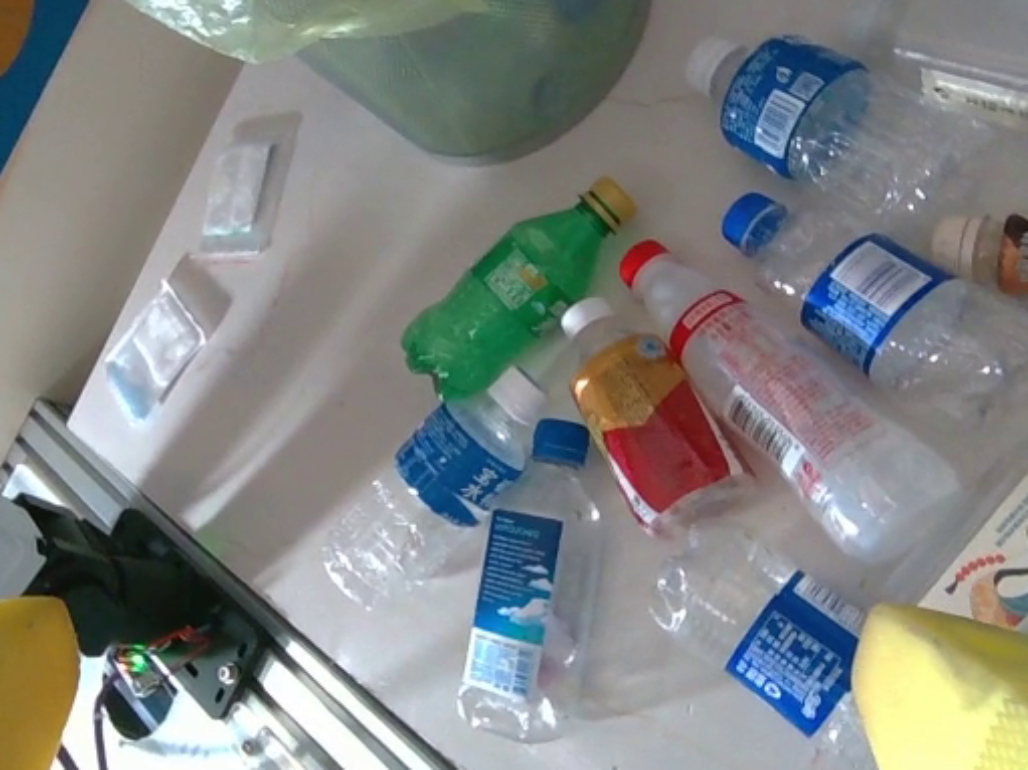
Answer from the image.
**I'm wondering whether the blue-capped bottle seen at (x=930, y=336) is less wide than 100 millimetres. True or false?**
true

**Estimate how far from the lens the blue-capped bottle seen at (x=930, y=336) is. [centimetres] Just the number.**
33.1

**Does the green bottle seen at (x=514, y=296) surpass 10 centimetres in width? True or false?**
false

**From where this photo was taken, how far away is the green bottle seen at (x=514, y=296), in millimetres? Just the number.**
451

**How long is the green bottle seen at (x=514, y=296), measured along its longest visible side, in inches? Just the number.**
6.1

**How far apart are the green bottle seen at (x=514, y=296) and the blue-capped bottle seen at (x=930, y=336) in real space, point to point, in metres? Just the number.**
0.207

